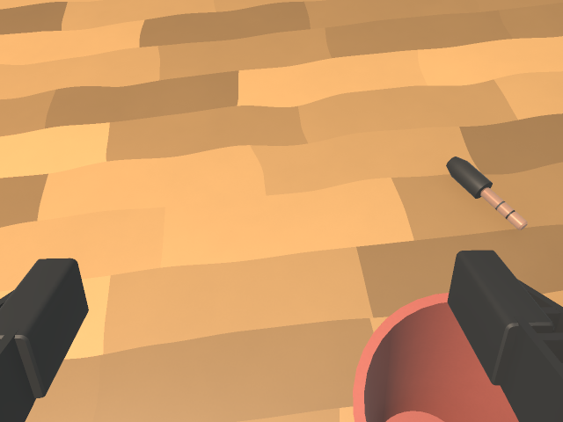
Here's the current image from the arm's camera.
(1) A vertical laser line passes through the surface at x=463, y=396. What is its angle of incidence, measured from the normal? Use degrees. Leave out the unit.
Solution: 84
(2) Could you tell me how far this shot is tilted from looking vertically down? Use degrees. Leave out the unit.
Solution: 36
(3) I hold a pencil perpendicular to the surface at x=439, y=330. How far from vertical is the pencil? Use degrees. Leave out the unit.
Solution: 84
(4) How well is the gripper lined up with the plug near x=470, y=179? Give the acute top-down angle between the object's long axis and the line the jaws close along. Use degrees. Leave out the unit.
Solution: 61
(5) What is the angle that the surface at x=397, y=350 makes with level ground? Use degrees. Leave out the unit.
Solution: 84
